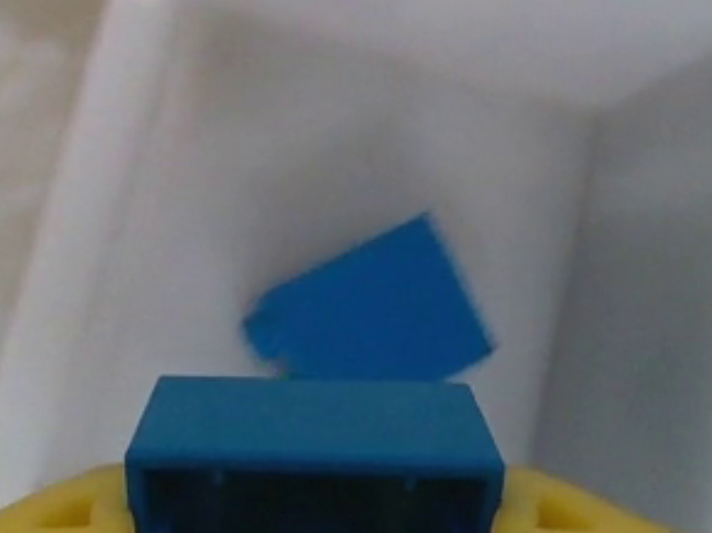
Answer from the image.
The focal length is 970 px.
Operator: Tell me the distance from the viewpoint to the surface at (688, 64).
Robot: 194 mm.
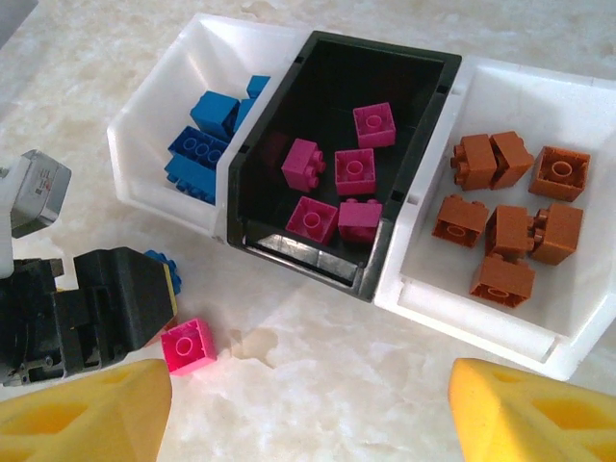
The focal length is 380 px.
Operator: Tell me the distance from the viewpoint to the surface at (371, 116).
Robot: 325 mm.
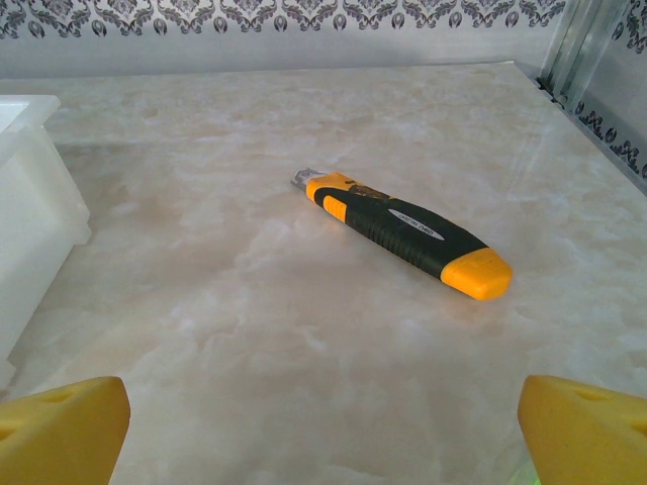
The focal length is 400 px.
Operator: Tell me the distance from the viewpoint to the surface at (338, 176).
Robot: 264 mm.
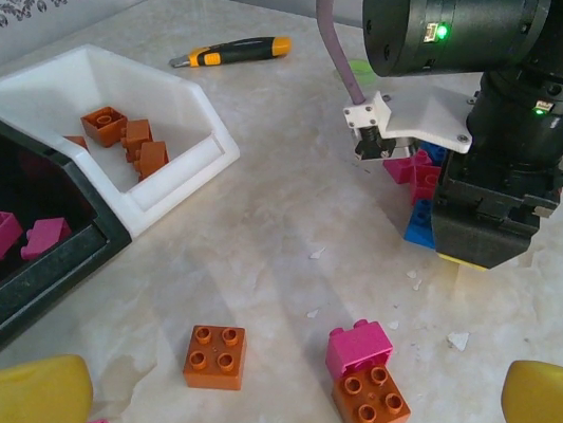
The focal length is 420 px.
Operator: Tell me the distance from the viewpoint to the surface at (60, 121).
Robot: 394 mm.
